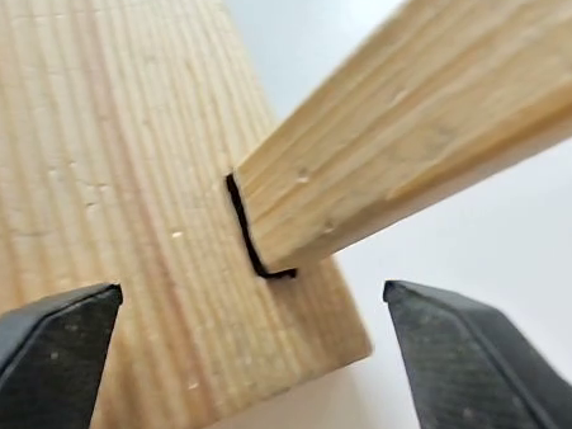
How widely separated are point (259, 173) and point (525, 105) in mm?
74

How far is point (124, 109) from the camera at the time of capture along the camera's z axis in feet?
0.425

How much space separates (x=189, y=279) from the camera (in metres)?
0.114

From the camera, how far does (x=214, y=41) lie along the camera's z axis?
16.1 centimetres

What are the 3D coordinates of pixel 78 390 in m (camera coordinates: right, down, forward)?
(-0.042, 0.036, 0.072)

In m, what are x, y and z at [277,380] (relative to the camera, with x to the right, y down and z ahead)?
(-0.003, 0.050, 0.110)

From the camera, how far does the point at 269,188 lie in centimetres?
12.0

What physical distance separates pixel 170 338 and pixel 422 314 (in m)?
0.068

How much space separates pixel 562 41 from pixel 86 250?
112mm

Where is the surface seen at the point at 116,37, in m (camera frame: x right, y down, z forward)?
(-0.059, -0.060, 0.141)

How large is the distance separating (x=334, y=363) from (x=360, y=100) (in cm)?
7.9

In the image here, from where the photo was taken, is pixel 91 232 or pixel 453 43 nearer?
pixel 453 43

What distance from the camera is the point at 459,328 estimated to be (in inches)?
2.62

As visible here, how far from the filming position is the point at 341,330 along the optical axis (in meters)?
0.127

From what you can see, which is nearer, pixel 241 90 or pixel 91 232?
pixel 91 232

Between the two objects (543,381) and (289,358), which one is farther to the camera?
(289,358)

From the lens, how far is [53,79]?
0.405 feet

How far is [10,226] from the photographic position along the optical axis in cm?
10.0

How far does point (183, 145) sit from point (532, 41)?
0.325 ft

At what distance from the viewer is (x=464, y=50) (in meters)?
0.076

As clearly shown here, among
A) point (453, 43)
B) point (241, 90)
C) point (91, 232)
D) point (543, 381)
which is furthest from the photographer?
point (241, 90)

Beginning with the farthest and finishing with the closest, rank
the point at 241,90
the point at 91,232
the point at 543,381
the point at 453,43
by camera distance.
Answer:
1. the point at 241,90
2. the point at 91,232
3. the point at 453,43
4. the point at 543,381

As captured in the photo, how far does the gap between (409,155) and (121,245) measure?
3.18 inches
